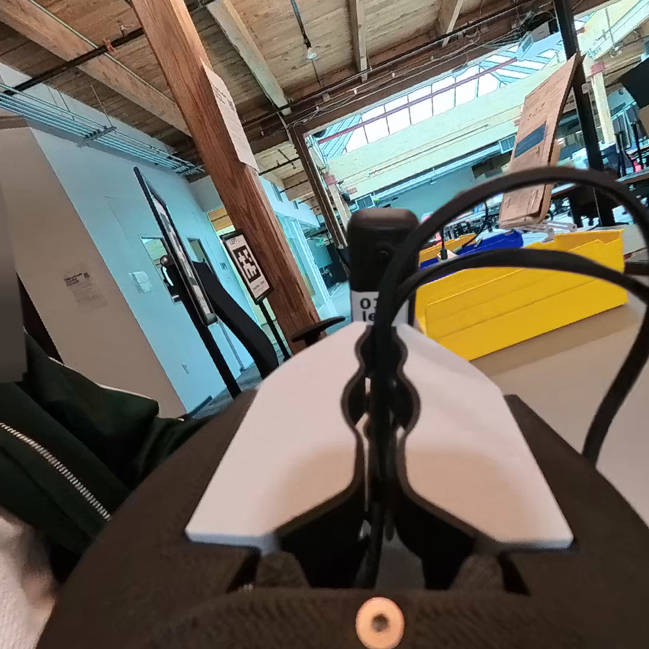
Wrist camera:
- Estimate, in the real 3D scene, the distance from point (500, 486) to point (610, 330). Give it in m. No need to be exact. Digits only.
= 0.51
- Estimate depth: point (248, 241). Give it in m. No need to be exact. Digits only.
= 1.91
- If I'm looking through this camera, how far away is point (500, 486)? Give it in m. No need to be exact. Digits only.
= 0.07
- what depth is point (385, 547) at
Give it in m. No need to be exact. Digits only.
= 0.28
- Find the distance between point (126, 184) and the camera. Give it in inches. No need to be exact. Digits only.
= 196
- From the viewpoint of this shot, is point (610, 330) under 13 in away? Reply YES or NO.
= NO
